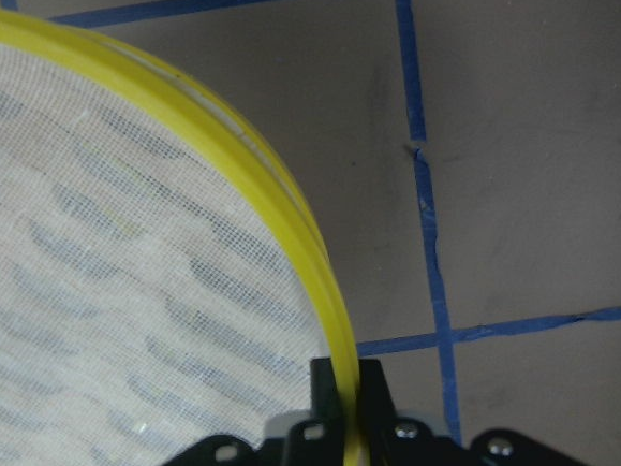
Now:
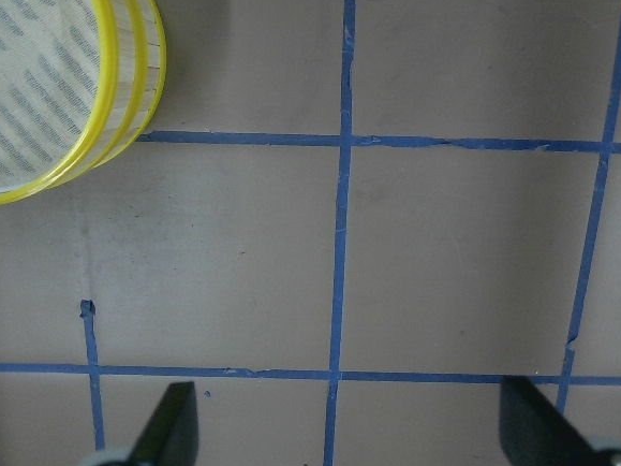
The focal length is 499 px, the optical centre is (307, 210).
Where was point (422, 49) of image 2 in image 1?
[526, 210]
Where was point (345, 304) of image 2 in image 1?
out of view
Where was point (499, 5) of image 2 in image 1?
[620, 139]
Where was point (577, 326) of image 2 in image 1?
out of view
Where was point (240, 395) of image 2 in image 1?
out of view
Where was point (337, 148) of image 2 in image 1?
[433, 348]
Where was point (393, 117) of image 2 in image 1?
[501, 299]
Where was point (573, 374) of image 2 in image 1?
out of view
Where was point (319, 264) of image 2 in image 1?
out of view
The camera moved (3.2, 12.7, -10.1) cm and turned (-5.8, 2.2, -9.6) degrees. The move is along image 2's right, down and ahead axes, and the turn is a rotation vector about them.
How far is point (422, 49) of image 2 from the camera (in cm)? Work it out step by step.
Match in image 1: (526, 210)
Lens distortion: small
Corrected for the turn = (526, 210) rotated by (5.8, -2.2, 9.6) degrees = (505, 194)
Shift in y = 194 − 49 = 145 px
Pixels from centre = 194 − 210 = -16 px
Depth = (focal length × move down − pixels from centre × move ahead) / shift = (499 × 12.7 − (-16) × (-10.1)) / 145 = (6337.3 − 161.6) / 145 = 6175.7 / 145 = 42.6 cm
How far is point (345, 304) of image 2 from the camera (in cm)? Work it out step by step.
Match in image 1: out of view, so can't triangulate
Depth ≈ 49.3 cm
